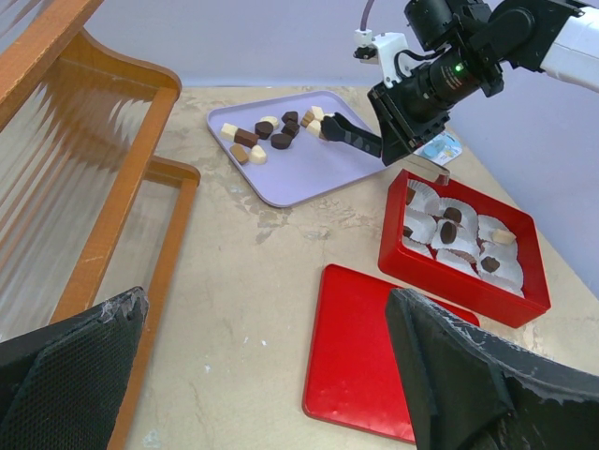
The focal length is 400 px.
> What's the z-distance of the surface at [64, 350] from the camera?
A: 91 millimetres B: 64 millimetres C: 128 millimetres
A
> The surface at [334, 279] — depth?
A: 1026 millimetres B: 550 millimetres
B
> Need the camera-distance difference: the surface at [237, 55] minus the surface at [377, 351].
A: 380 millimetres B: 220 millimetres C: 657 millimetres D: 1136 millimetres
B
